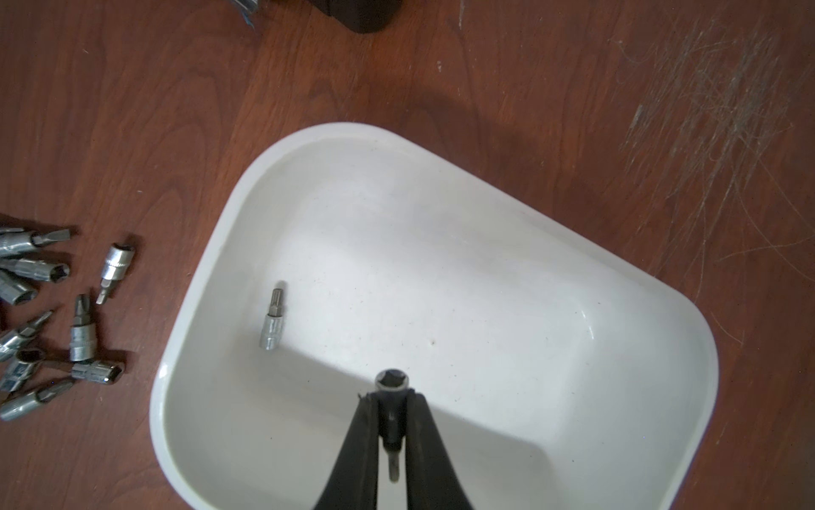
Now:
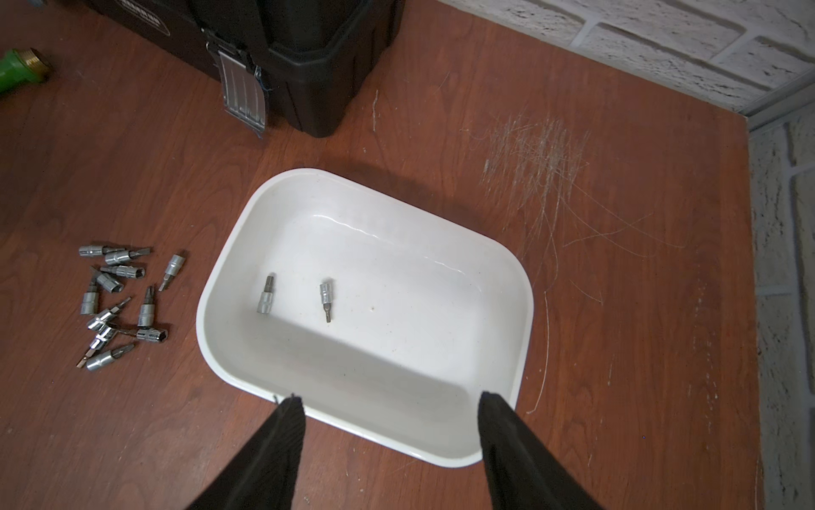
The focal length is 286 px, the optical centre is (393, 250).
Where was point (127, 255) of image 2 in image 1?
[29, 242]
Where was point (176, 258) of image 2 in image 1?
[118, 253]
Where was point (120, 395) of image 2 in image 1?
[67, 446]
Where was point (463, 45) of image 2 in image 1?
out of view
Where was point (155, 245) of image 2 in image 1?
[78, 222]
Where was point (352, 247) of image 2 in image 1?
[408, 247]
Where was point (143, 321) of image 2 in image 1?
[78, 354]
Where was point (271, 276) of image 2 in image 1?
[280, 287]
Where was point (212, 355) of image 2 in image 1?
[188, 480]
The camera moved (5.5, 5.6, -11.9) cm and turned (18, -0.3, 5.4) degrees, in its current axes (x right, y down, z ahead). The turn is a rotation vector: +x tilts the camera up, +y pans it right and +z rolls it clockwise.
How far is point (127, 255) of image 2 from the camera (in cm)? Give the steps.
Match in image 1: (29, 242)
Lens distortion: small
Corrected for the turn = (29, 242) rotated by (-18, 0.3, -5.4) degrees = (16, 371)
Parallax in y = 371 − 255 = 116 px
Pixels from centre = 371 − 250 = 121 px
Depth = (focal length × move down − pixels from centre × move ahead) ÷ parallax = (286 × 5.6 − 121 × (-11.9)) ÷ 116 = (1601.6 − (-1439.9)) ÷ 116 = 3041.5 ÷ 116 = 26.2 cm
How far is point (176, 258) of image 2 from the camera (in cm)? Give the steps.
Match in image 1: (118, 253)
Lens distortion: small
Corrected for the turn = (118, 253) rotated by (-18, 0.3, -5.4) degrees = (108, 374)
Parallax in y = 374 − 258 = 116 px
Pixels from centre = 374 − 250 = 124 px
Depth = (focal length × move down − pixels from centre × move ahead) ÷ parallax = (286 × 5.6 − 124 × (-11.9)) ÷ 116 = (1601.6 − (-1475.6)) ÷ 116 = 3077.2 ÷ 116 = 26.5 cm
